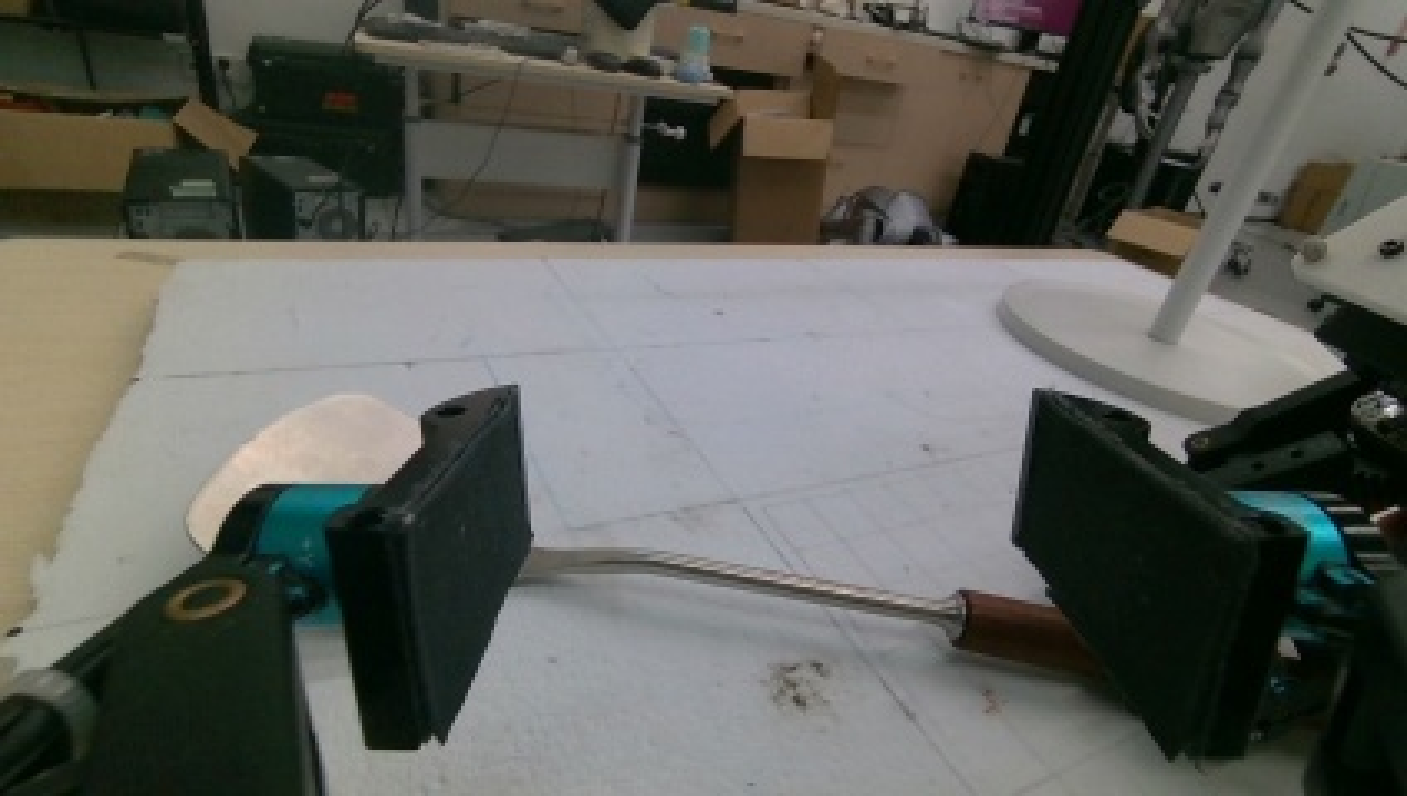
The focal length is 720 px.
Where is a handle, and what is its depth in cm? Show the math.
Position in the image: (1017, 631)
Opposite edges: (1026, 660), (1037, 605)
Size in pixels = sqrt((1037 - 1026)^2 + (660 - 605)^2) = 56 px
Actual size: about 1.6 cm
Depth = focal length * actual size / size in pixels = 720 * 1.6 / 56 = 20.6 cm
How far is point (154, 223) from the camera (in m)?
1.292
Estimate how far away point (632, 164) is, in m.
2.057
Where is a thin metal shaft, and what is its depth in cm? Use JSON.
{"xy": [589, 558], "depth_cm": 21.3}
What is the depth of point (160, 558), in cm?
19.3
